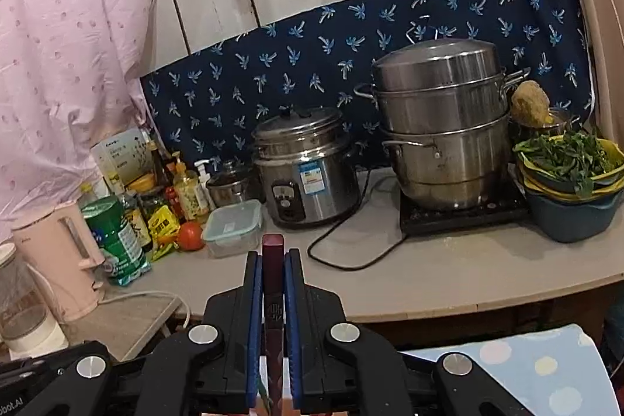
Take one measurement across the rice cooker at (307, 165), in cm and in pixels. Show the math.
Physical span ≈ 21.9 cm
Edge pixels: (260, 174), (348, 159)
Span in the image = √((348 - 260)² + (174 - 159)²) = 89 px
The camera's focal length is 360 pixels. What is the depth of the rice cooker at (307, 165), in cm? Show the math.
Distance = focal length · physical span / span in the image = 360 · 21.9 / 89 = 88.6 cm
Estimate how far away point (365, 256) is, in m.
0.714
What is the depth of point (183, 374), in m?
0.062
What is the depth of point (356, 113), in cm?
104.5
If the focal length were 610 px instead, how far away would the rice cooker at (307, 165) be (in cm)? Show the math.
Distance = focal length · physical span / span in the image = 610 · 21.9 / 89 = 150.1 cm
